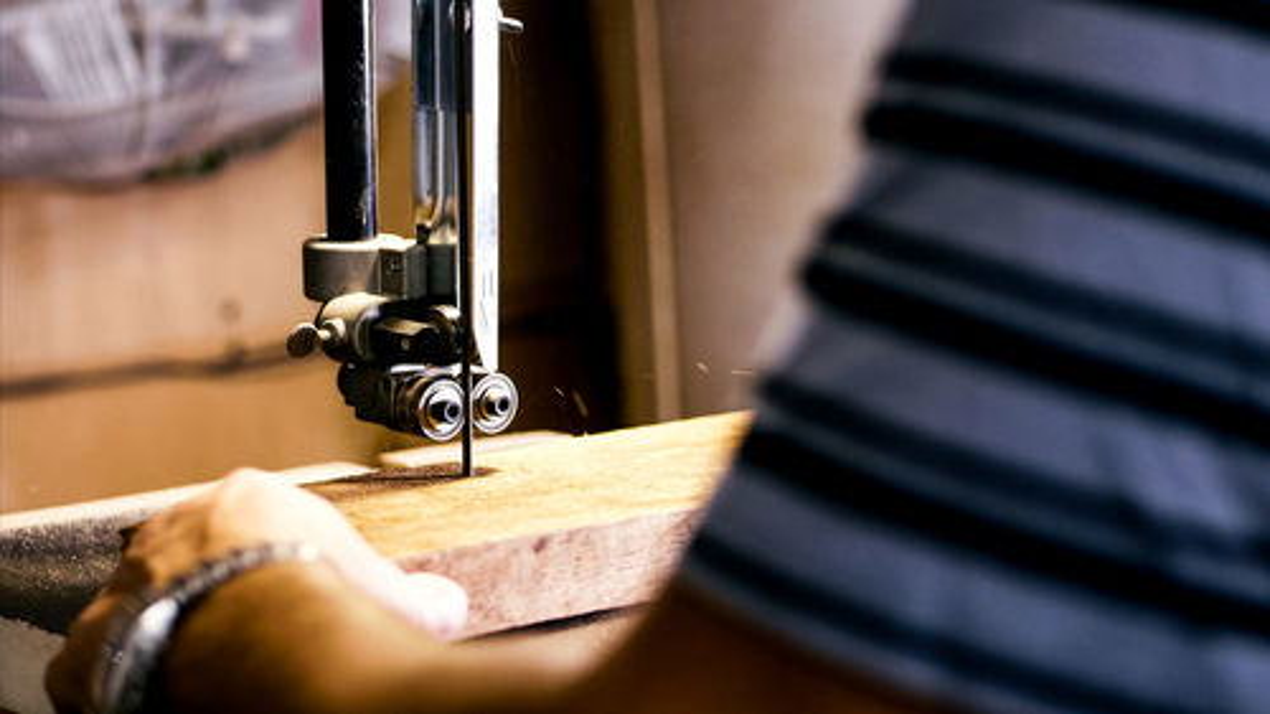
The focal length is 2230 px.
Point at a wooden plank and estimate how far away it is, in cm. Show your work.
Position in the image: (549, 517)
Opposite edges: (372, 542), (712, 491)
Apparent span = sqrt((712 - 372)^2 + (542 - 491)^2) = 344 px
Real span ≈ 13.5 cm
Distance = focal length * real span / apparent span = 2230 * 13.5 / 344 = 87.5 cm
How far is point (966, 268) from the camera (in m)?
0.471
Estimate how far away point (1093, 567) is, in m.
0.471
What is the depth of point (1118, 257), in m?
0.470
